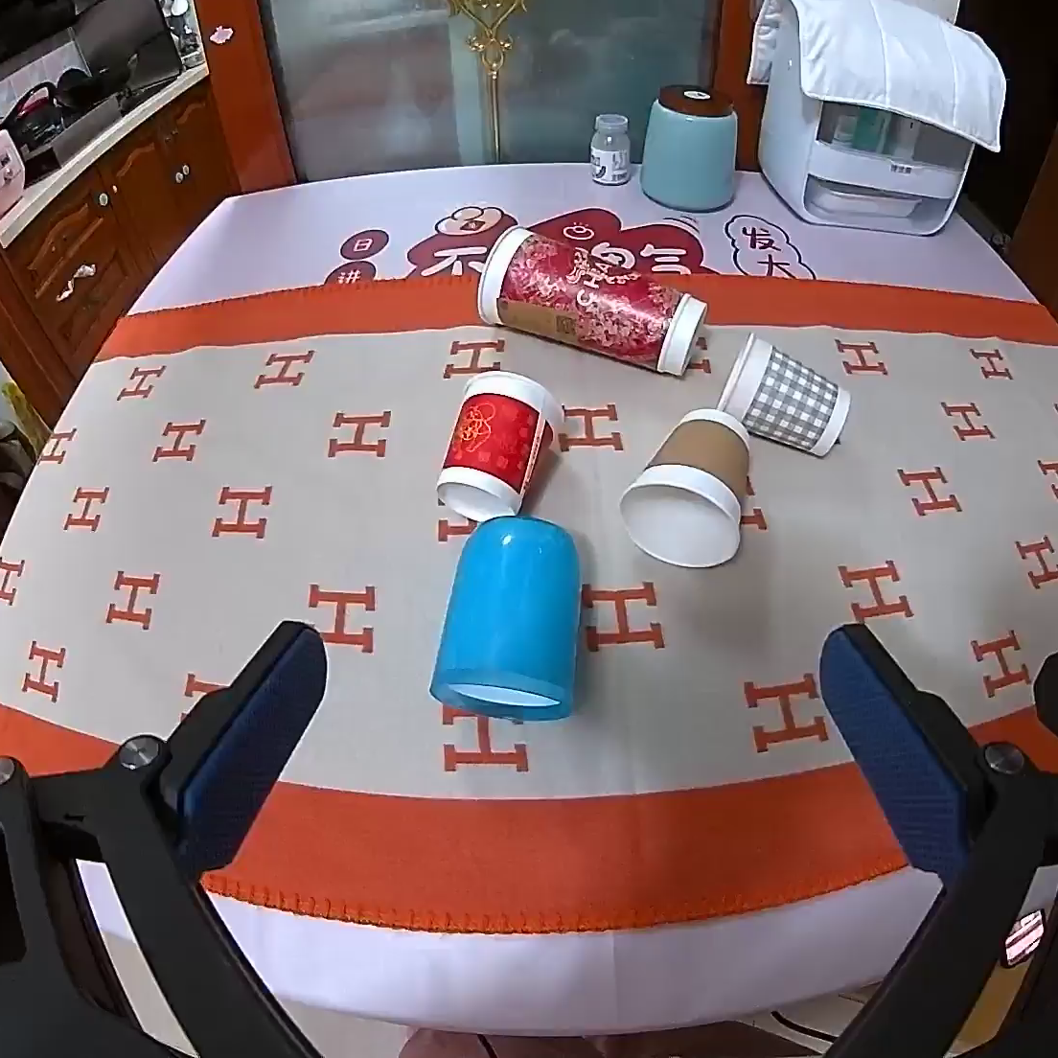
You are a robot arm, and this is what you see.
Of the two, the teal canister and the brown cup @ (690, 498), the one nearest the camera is the brown cup.
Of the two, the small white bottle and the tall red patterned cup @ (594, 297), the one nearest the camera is the tall red patterned cup.
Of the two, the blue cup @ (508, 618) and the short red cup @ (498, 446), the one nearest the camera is the blue cup.
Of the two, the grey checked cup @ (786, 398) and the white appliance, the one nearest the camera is the grey checked cup.
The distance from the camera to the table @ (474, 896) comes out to 24.9 cm.
